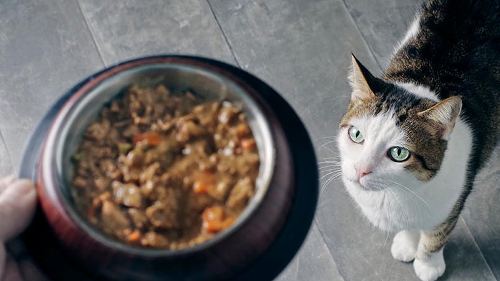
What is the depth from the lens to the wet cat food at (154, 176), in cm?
63.7
